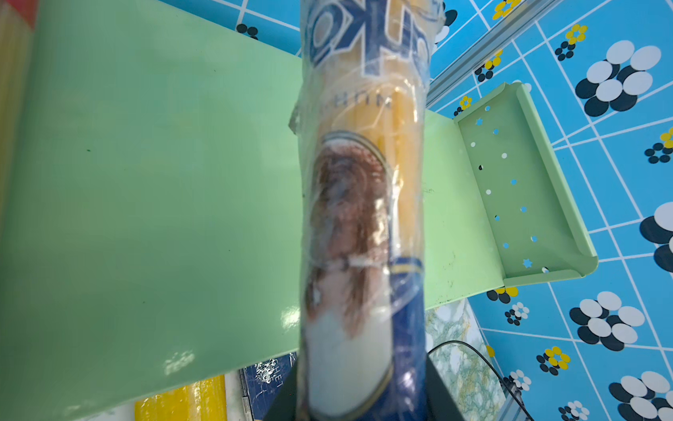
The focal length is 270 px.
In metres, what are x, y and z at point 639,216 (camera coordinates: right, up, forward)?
(0.541, -0.012, 0.432)

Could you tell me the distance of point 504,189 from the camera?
0.284 m

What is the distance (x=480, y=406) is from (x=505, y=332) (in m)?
0.177

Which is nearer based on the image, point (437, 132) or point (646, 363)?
point (437, 132)

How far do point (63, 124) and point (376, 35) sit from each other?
139 millimetres

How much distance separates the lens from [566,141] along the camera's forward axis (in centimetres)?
50.5

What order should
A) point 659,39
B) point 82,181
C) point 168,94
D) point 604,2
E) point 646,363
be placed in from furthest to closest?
1. point 646,363
2. point 604,2
3. point 659,39
4. point 168,94
5. point 82,181

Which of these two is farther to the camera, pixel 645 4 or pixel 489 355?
pixel 489 355

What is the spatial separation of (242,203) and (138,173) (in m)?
0.047

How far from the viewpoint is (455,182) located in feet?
0.945

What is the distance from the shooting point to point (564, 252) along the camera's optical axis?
0.767ft

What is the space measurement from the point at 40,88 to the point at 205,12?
29.1 cm

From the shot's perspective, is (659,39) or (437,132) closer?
(437,132)

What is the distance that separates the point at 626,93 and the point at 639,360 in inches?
18.28

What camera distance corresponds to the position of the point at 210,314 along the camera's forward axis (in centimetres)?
13.0

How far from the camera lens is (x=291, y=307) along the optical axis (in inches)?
5.90

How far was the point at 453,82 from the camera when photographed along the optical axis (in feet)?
2.127

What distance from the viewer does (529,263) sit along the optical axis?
26.1cm

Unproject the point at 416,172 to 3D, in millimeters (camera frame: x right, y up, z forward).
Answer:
(22, 10, 69)

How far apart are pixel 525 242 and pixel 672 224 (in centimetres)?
39.1

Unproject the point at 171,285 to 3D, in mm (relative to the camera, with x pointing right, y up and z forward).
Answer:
(-72, -30, 126)

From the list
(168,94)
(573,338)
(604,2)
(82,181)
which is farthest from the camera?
(573,338)

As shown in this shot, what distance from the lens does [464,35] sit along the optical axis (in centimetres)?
53.3
